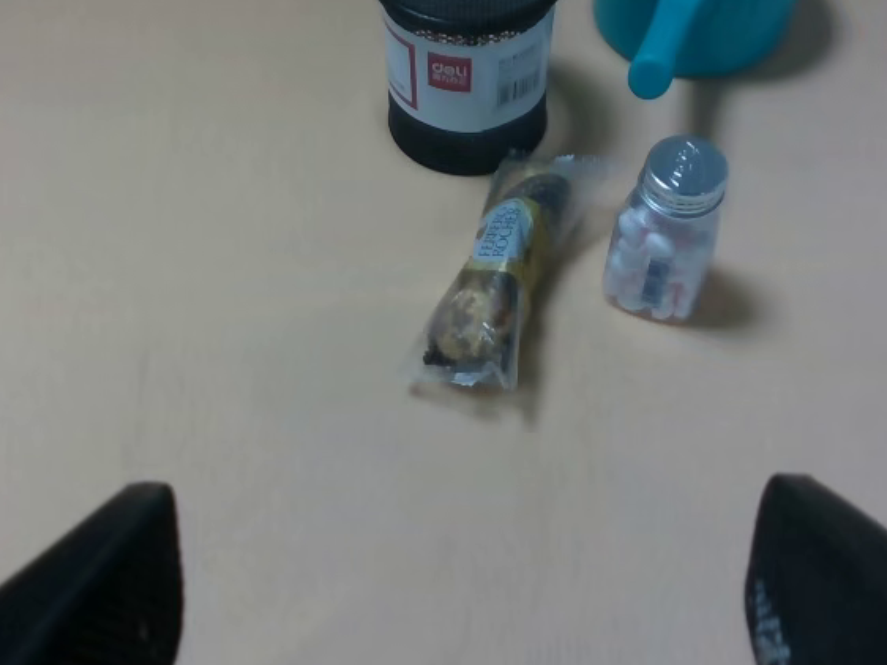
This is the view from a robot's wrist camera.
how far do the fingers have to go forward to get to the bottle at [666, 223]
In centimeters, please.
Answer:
25.5 cm
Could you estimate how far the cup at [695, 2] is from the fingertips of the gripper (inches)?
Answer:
14.6 in
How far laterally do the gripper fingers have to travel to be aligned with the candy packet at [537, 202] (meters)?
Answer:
Right 0.045 m
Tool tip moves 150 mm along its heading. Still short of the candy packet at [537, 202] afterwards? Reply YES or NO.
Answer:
YES
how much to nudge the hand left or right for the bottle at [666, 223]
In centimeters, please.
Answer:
Right 9.0 cm
